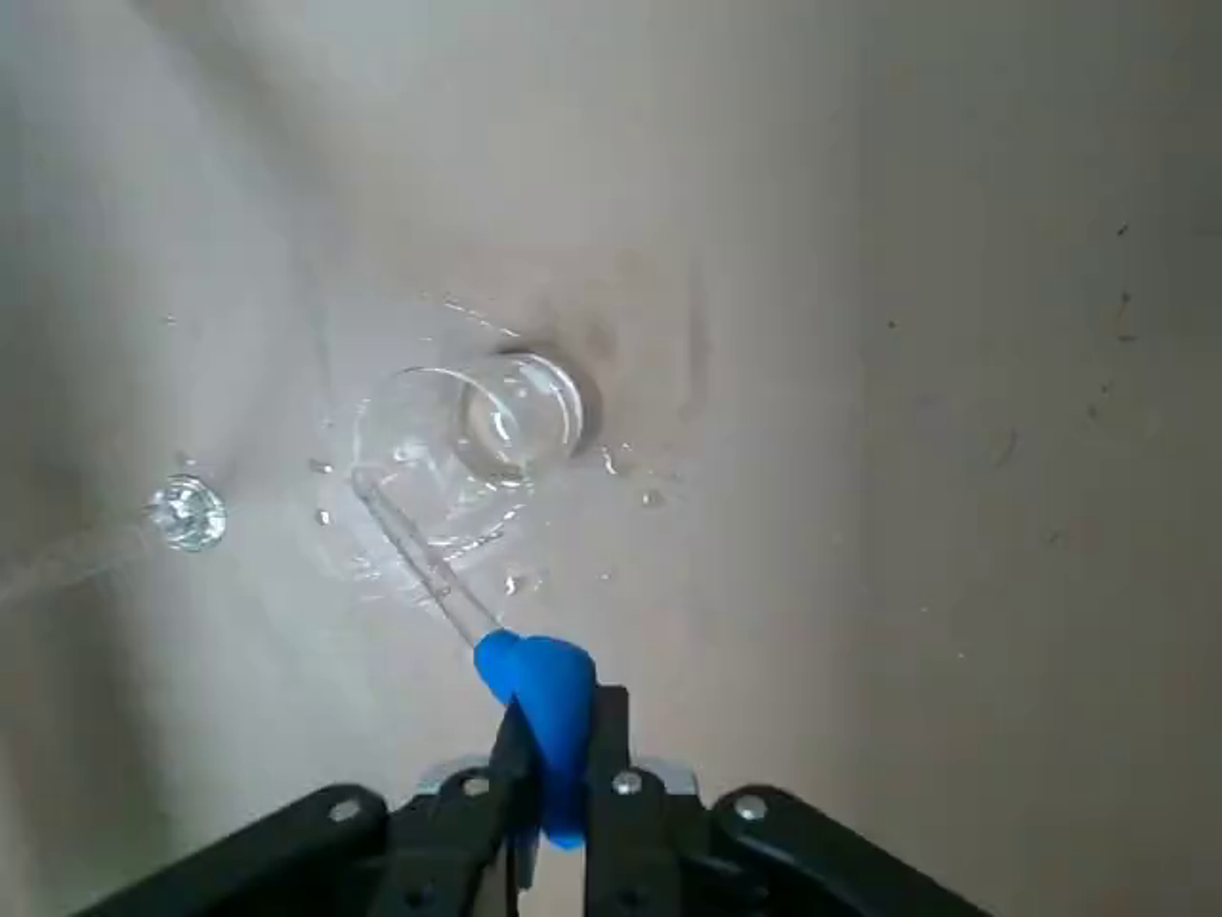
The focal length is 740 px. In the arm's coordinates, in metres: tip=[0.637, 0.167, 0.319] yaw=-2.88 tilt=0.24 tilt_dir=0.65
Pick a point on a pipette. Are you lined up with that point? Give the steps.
Pipette: pixel (430, 570)
Where the gripper would land: (713, 447)
Offset right in the image ~ -0.198 m
Offset up in the image ~ -0.095 m
Image right, in the arm's axes = (cos(yaw), sin(yaw)) = (cos(-2.88), sin(-2.88)) = (-0.966, -0.259)
Image up, in the arm's axes = (-sin(yaw), cos(yaw)) = (0.259, -0.966)
Move = offset right * image right + offset up * image up = -0.198 * (-0.966, -0.259) + (-0.095) * (0.259, -0.966) = (0.167, 0.143) m
Goal = tip + move = (0.637, 0.167) + (0.167, 0.143) = (0.804, 0.310) m
Length of the move = sqrt(0.167**2 + 0.143**2) = 0.220 m
Lined up (within 0.02 m)? 0.220 >= 0.02, so no
